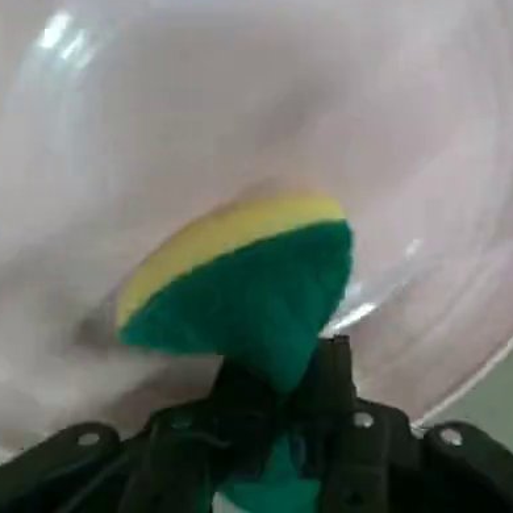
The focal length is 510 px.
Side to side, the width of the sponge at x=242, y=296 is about 2.2 inches.
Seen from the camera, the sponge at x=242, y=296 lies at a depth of 5.4 inches.
